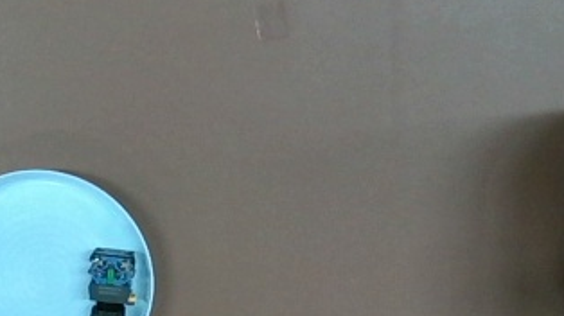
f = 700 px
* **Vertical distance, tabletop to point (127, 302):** 3 cm
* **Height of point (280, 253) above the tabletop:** 0 cm
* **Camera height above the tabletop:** 56 cm
